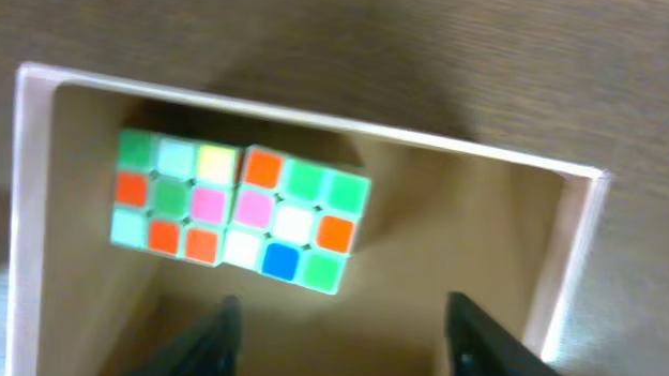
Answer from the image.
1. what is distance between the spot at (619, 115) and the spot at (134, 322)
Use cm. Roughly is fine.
approx 30 cm
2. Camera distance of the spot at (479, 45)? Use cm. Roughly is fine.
I'd estimate 19 cm.
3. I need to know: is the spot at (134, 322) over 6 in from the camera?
yes
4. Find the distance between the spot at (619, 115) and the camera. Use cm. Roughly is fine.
It's about 19 cm away.
